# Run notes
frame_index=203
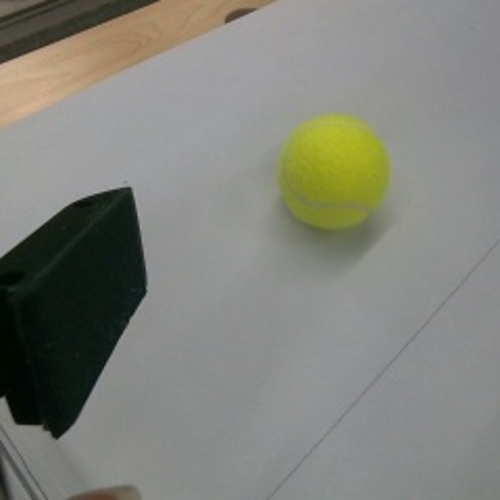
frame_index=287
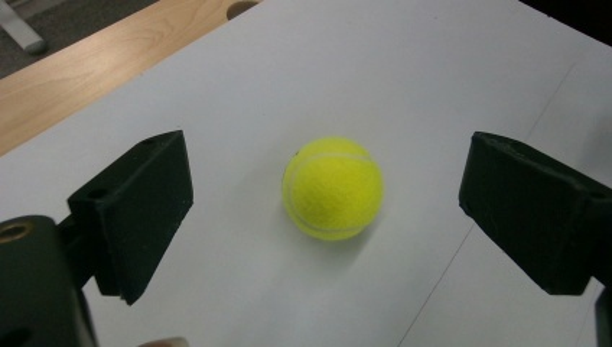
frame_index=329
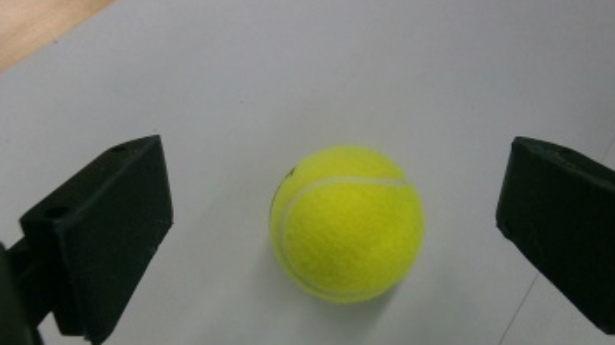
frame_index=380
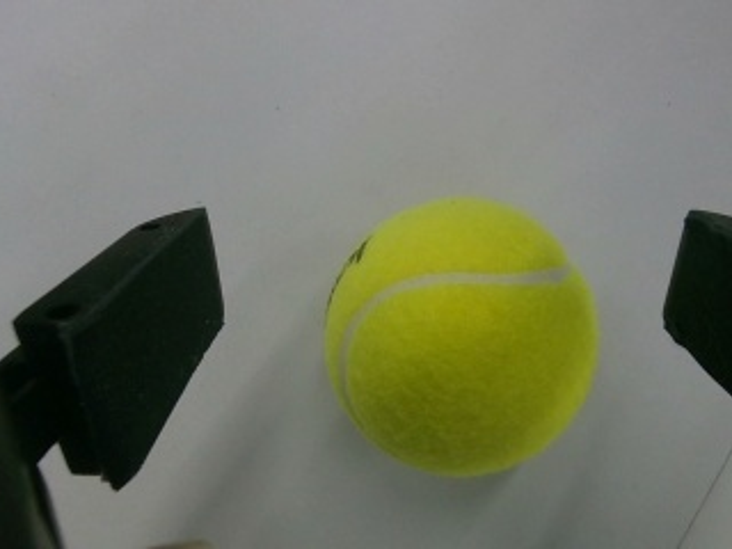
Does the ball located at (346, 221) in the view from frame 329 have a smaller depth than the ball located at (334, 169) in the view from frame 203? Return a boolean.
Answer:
true
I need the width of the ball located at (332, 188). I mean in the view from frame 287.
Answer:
approximately 0.063 m
